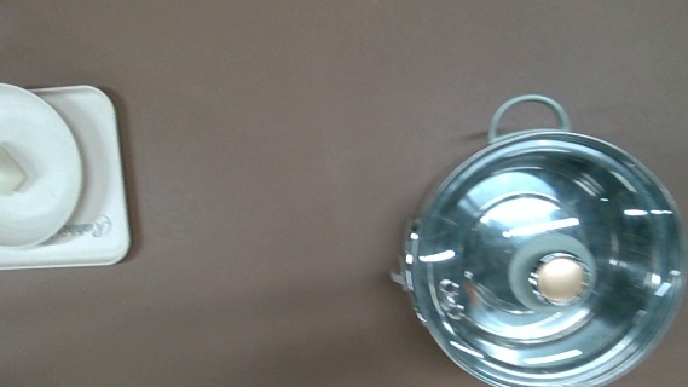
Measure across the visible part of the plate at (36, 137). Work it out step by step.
Physical size ~ 17.4 cm
Opposite edges: (41, 99), (41, 241)
Size in pixels = 241 - 99 = 142 px
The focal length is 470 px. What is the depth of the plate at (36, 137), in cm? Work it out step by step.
Distance = focal length * physical size / size in pixels = 470 * 17.4 / 142 = 57.6 cm
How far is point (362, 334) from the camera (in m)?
0.582
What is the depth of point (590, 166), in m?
0.448
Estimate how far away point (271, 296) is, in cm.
58.6
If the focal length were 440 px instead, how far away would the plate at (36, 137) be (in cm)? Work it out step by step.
Distance = focal length * physical size / size in pixels = 440 * 17.4 / 142 = 53.9 cm
